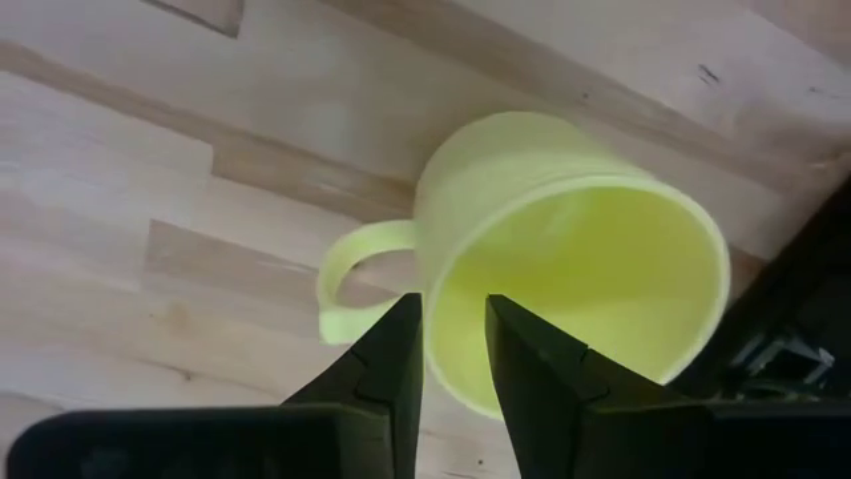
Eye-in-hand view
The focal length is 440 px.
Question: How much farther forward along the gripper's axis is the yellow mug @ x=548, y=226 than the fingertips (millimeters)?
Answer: 85 mm

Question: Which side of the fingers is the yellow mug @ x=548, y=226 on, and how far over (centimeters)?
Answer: right by 4.5 cm

